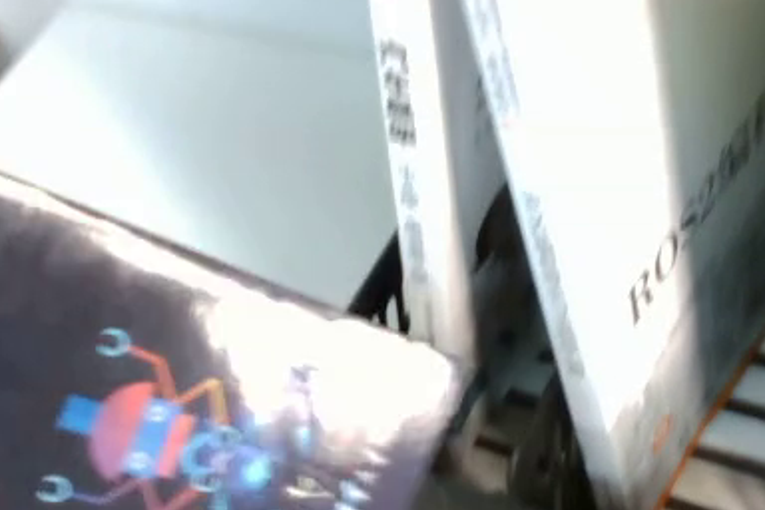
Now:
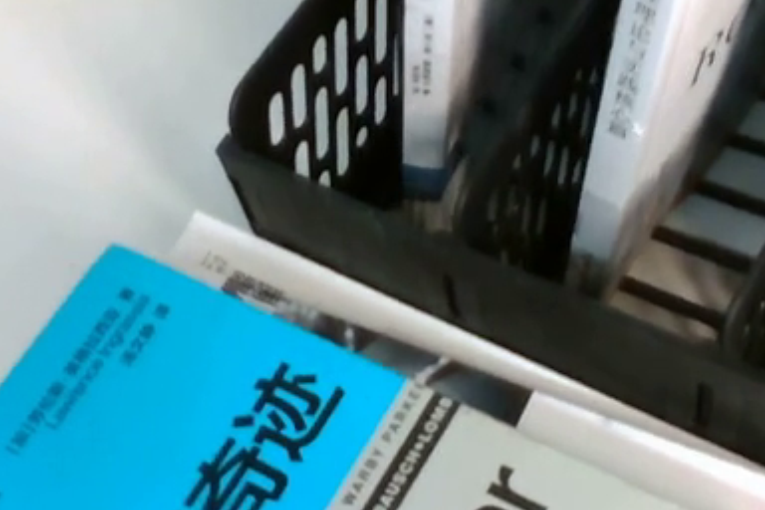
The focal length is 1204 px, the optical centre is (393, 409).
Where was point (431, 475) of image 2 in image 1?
out of view
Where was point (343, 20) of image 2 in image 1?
[389, 304]
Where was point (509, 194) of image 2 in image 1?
[554, 449]
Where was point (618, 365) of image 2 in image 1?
out of view
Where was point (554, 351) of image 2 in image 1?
out of view
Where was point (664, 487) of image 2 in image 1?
out of view
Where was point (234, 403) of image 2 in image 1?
out of view
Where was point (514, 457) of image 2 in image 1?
out of view
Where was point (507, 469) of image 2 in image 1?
out of view
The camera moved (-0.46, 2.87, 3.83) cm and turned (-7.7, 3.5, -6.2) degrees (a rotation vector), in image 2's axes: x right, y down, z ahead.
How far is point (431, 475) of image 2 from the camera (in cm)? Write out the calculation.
Same point in image 1: out of view, so can't triangulate
Estimated depth ≈ 32.2 cm
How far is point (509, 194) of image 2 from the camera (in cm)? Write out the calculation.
Same point in image 1: (554, 449)
Lens distortion: small
With the camera's turn undone = (554, 449) rotated by (7.7, -3.5, 6.2) degrees = (484, 300)
Shift in y = 300 − 194 = 106 px
Pixels from centre = 300 − 409 = -109 px
Depth = (focal length × move down − pixels from centre × move ahead) ÷ shift = (1204 × 2.87 − (-109) × 3.83) ÷ 106 = (3455.48 − (-417.47)) ÷ 106 = 3872.95 ÷ 106 = 36.5 cm
